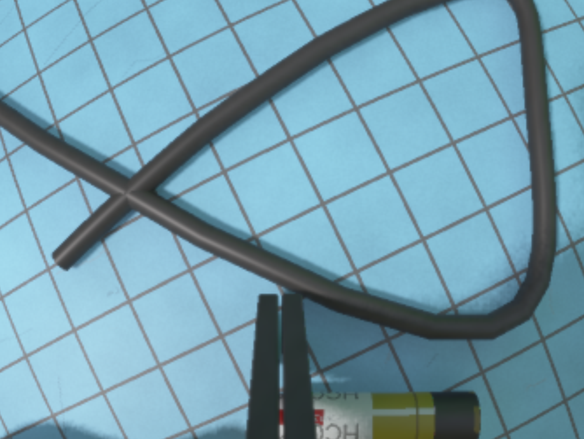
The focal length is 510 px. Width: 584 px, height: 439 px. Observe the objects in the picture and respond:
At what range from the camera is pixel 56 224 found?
0.14 metres

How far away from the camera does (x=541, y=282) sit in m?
0.12

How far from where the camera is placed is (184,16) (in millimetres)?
139

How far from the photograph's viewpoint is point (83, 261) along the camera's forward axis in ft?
0.44

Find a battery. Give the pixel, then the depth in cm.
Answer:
[394, 420], 10.9 cm

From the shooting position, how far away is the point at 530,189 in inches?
4.99

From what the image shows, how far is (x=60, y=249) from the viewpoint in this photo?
5.00 inches

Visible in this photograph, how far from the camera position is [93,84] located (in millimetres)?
138

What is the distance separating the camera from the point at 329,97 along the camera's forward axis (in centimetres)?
13.3
